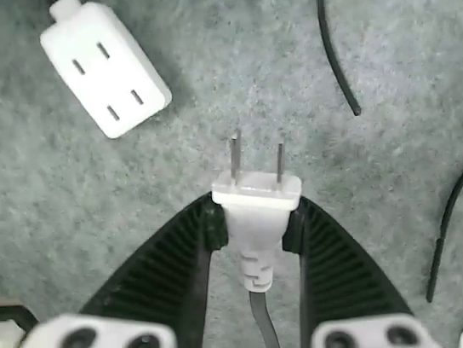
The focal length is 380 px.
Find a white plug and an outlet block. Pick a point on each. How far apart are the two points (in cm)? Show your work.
White plug: pixel (255, 193), depth ≈ 12.2 cm
Outlet block: pixel (105, 66), depth ≈ 15.8 cm
Gap across the image ≈ 7.9 cm
Depth gap = 15.8 − 12.2 = 3.6 cm
Total distance = √(gap across the image² + depth gap²) = √(7.9² + 3.6²) = 8.7 cm
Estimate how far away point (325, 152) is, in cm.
20.0
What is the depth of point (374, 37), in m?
0.185
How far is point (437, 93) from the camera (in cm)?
19.8
